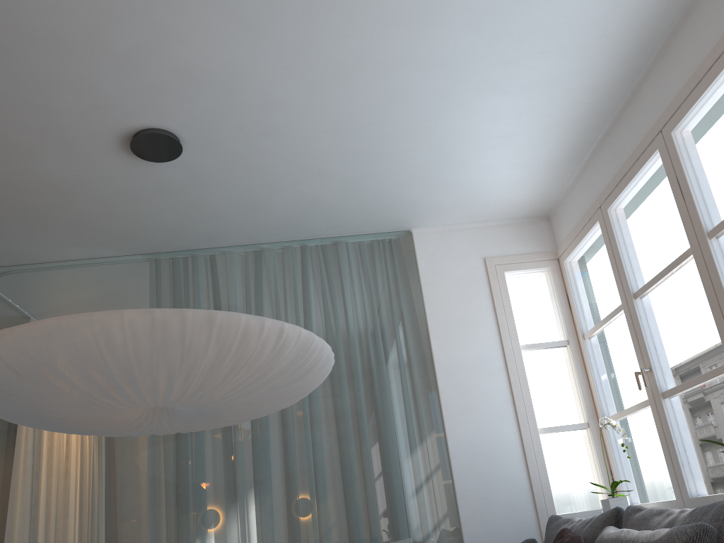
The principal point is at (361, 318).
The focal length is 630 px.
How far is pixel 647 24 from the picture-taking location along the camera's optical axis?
266 cm

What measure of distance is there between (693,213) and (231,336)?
6.64 ft

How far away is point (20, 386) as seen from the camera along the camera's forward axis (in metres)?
2.08

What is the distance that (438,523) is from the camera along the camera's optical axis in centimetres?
357

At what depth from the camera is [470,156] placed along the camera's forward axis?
345 centimetres

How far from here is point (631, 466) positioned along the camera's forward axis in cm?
3401

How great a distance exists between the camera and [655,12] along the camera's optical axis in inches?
102

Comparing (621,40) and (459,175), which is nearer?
(621,40)

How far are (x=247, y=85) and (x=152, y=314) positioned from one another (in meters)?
1.27

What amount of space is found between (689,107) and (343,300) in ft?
7.12

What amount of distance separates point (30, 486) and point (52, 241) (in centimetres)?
143

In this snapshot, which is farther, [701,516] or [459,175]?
[459,175]

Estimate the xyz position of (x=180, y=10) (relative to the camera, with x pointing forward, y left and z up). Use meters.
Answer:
(2.30, 0.67, 1.13)

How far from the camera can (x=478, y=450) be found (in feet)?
12.2

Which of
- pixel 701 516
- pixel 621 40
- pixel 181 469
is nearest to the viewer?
pixel 701 516

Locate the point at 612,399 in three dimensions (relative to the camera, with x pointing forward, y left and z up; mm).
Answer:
(34989, -14026, -4550)

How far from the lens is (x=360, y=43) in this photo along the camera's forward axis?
2.56m

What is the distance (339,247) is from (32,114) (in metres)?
1.95

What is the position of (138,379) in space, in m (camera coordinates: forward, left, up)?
(2.08, 0.75, -0.20)

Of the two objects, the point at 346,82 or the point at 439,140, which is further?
the point at 439,140

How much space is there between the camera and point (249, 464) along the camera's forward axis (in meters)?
3.63

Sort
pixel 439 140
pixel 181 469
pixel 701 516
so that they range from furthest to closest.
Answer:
pixel 181 469 → pixel 439 140 → pixel 701 516

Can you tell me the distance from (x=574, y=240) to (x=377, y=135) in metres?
1.51
